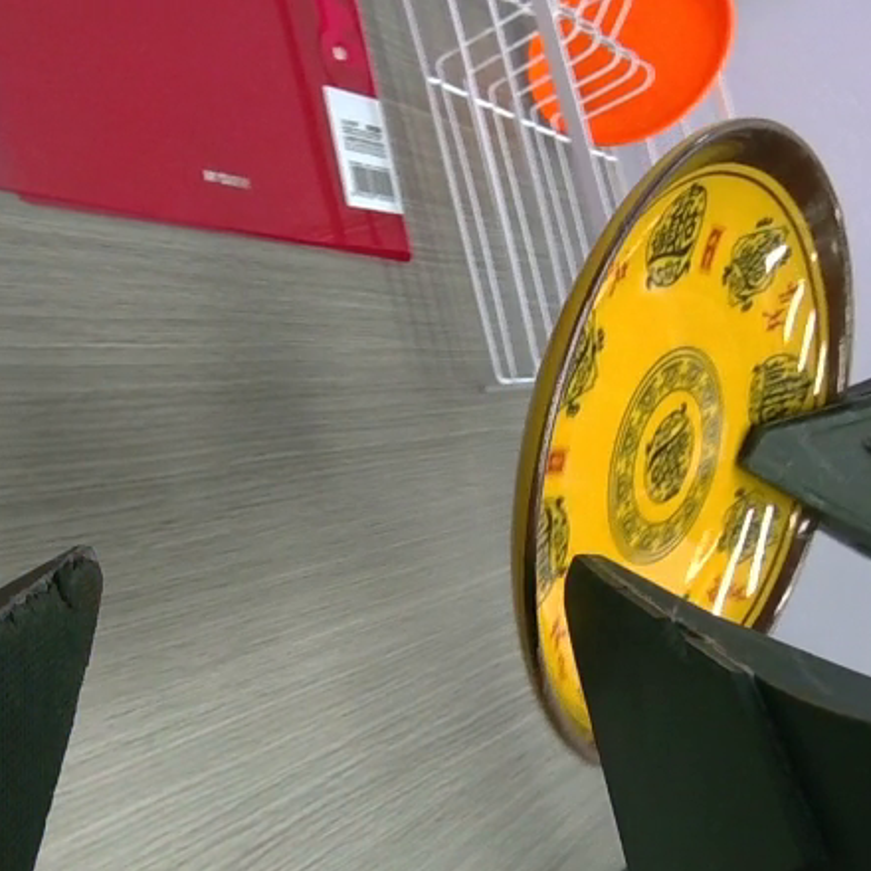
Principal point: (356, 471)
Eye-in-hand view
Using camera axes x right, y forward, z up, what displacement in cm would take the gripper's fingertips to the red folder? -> (-6.3, 21.6, 18.8)
